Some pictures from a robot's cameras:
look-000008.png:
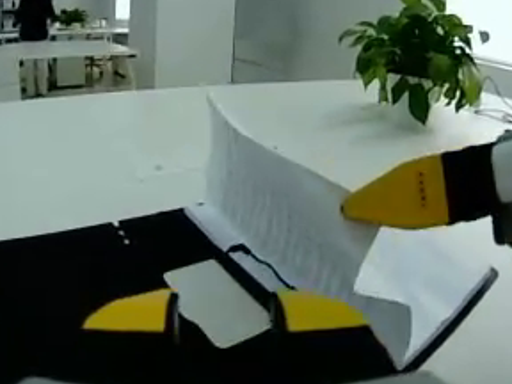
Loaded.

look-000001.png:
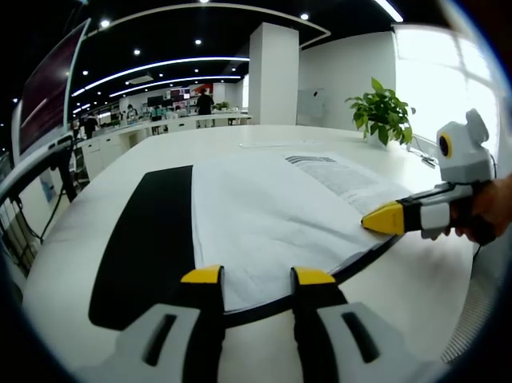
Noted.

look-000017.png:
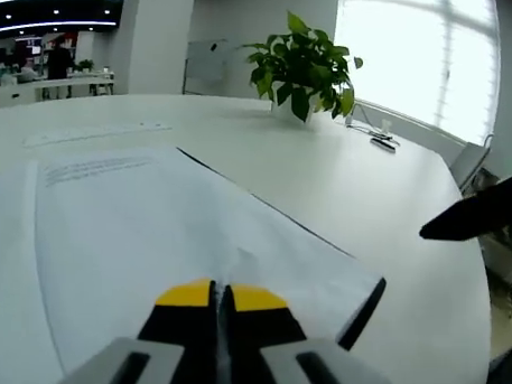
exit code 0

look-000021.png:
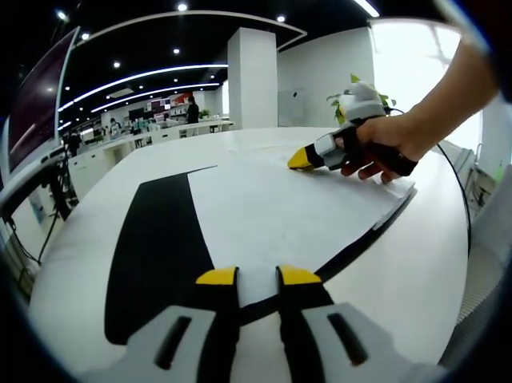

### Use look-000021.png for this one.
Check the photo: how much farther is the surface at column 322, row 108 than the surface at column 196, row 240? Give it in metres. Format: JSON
{"result_m": 2.46}

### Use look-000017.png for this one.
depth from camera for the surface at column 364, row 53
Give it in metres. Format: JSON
{"result_m": 1.84}

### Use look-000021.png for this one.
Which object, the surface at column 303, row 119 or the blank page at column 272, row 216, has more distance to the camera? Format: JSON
{"result": "surface at column 303, row 119"}

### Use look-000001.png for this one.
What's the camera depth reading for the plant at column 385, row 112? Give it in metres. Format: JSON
{"result_m": 0.58}

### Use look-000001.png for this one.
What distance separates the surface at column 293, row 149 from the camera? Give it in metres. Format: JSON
{"result_m": 0.48}

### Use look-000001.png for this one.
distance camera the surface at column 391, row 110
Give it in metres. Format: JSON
{"result_m": 0.56}

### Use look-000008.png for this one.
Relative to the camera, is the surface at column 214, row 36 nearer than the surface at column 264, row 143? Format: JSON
{"result": false}

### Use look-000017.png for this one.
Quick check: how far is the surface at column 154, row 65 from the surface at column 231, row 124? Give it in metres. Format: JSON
{"result_m": 2.40}

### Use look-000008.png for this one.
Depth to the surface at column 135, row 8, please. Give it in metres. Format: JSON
{"result_m": 2.73}

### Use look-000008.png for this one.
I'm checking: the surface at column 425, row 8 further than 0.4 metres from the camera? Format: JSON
{"result": true}

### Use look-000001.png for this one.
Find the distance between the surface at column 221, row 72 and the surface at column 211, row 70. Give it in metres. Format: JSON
{"result_m": 0.43}

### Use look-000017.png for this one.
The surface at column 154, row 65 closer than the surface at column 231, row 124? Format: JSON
{"result": false}

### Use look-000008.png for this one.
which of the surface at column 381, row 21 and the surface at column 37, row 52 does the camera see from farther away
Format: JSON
{"result": "surface at column 37, row 52"}

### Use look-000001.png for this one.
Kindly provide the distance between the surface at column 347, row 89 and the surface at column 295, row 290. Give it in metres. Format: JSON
{"result_m": 3.19}

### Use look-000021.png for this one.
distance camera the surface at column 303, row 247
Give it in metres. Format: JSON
{"result_m": 0.14}

